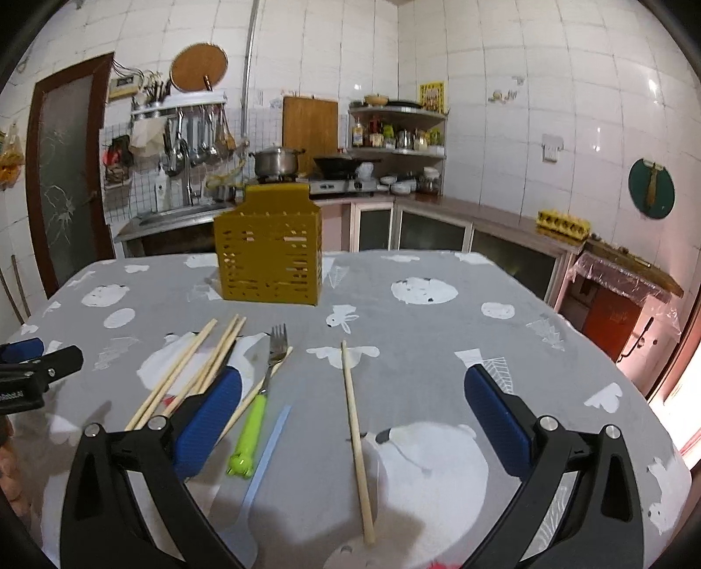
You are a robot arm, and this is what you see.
Query: Please tell me whether the counter at <438, 271> or the spot at <362, 195> is farther from the camera.
Result: spot at <362, 195>
Query: please estimate depth for the spot at <567, 198>
Use millimeters. Leave out the unit.
Result: 1189
Query: Where along the depth axis is the green-handled fork at <258, 403>, counting from the camera (millimeters)? Leave out the unit.
Result: 213
Query: Tell me the distance from the viewpoint to the lone chopstick at <357, 442>. Use millimeters. Leave out the unit.
Result: 189
Query: How far back from the lens is the light blue strip at <269, 451> (millimeters)? Leave out the unit.
Result: 178
Query: Of the spot at <128, 354> and the spot at <324, 169>, which sits deeper in the scene?
Result: spot at <324, 169>
